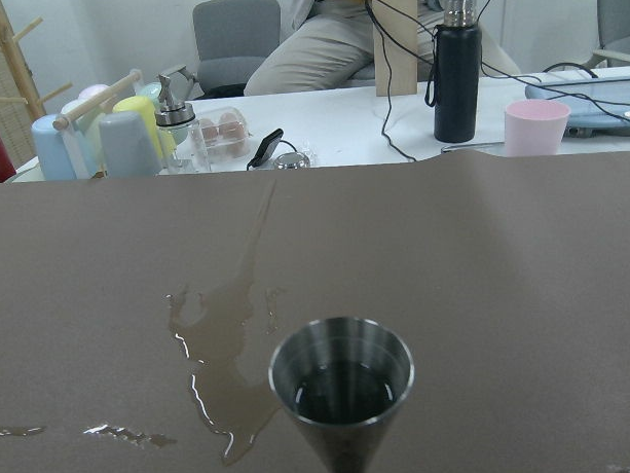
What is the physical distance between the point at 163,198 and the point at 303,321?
0.907ft

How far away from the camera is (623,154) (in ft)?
1.672

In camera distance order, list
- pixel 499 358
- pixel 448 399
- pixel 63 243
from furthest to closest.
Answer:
1. pixel 63 243
2. pixel 499 358
3. pixel 448 399

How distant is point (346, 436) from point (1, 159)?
2.762 ft

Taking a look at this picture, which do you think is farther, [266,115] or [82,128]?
[266,115]

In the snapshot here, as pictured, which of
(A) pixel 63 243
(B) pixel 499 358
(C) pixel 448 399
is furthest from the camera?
(A) pixel 63 243

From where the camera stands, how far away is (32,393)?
1.031 feet

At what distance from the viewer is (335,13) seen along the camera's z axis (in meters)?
1.418

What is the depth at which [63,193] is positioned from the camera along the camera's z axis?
0.584 meters

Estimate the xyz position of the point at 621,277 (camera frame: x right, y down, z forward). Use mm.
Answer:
(223, 30, 350)

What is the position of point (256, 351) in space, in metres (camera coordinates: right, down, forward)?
(-0.040, 0.079, 0.327)

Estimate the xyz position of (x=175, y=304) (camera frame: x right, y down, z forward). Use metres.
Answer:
(-0.111, 0.054, 0.379)

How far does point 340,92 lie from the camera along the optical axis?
1177mm

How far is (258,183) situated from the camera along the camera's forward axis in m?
0.551

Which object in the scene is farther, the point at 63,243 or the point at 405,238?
the point at 63,243

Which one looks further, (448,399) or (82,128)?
(82,128)

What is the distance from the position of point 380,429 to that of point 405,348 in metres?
0.027

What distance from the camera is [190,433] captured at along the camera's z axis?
0.276 m

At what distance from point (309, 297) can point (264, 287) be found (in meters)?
0.041

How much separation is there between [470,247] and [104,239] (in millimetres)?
351

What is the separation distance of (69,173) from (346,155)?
17.46 inches

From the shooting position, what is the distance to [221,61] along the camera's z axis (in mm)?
2245

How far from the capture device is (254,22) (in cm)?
214.9
